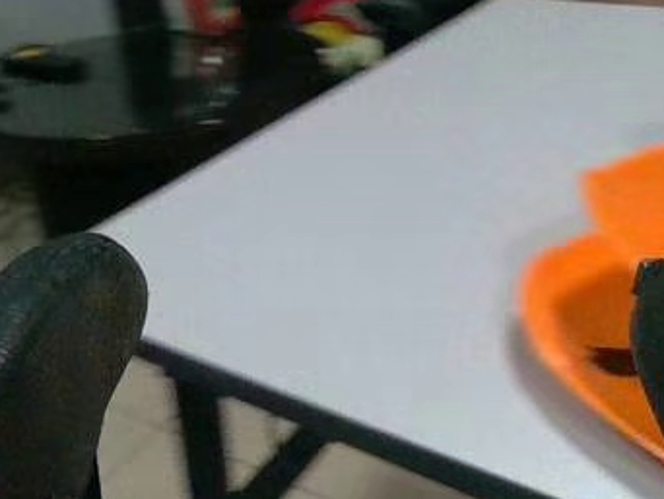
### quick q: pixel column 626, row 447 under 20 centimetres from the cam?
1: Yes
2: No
2: No

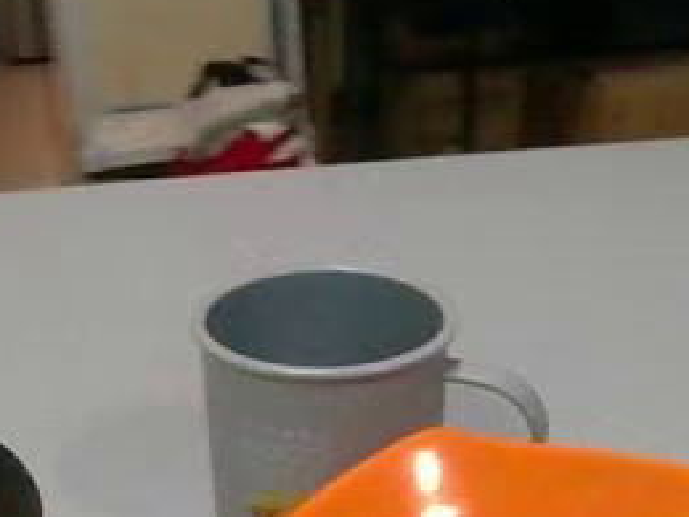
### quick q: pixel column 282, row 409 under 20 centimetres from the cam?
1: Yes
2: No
2: No

